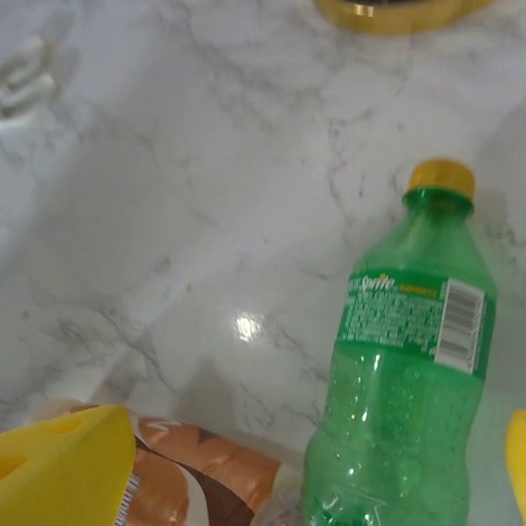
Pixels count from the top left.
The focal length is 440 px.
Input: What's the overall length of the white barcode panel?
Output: about 31 mm
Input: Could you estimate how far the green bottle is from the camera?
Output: about 153 mm
